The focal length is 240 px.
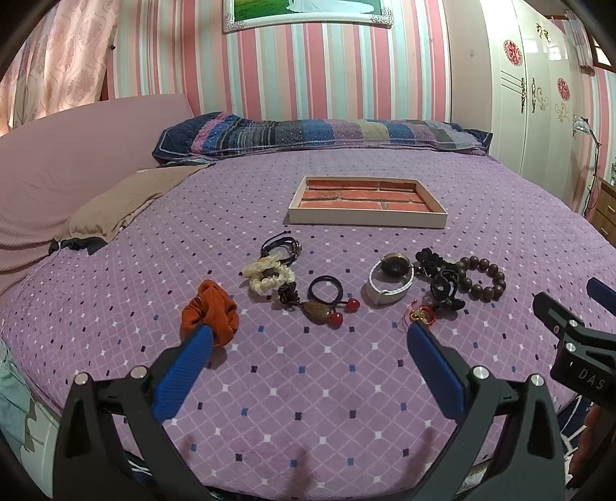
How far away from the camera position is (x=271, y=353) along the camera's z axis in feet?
0.808

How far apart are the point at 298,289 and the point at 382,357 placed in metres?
0.145

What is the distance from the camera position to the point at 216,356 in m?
0.242

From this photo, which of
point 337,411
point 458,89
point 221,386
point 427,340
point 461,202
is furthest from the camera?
point 458,89

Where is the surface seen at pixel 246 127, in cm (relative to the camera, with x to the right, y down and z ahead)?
(-41.0, -83.6, 139.0)

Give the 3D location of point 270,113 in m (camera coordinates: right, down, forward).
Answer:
(-0.306, -1.133, 1.680)

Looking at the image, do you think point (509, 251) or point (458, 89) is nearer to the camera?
point (509, 251)

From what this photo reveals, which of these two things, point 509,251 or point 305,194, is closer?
point 509,251

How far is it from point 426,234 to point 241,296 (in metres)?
0.356

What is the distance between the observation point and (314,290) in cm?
31.7

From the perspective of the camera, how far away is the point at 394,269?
32.2 cm

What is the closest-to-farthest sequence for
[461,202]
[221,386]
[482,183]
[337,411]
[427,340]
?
[427,340], [337,411], [221,386], [461,202], [482,183]

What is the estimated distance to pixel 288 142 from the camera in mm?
1210

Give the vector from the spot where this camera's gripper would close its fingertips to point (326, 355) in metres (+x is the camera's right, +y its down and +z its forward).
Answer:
(0.021, 0.077, 0.111)

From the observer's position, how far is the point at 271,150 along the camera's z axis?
1216mm

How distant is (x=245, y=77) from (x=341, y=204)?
170.9 cm

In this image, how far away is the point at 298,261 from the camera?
0.375 metres

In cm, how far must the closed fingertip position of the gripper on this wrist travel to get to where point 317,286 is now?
19.4

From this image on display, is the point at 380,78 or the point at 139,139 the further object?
the point at 380,78

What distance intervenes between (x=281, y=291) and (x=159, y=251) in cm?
31.6

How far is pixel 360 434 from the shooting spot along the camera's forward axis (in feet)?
0.553

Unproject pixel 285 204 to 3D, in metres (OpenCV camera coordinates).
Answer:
(-0.055, -0.121, 0.583)

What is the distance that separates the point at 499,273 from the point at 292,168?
0.788m

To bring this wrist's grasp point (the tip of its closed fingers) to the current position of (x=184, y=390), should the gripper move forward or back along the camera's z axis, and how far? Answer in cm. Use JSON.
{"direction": "back", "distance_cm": 5.7}

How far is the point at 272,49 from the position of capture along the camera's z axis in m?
1.359

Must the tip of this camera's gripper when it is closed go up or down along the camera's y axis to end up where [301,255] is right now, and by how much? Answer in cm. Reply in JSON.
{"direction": "up", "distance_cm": 3.1}

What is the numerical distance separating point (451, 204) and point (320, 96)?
5.102ft
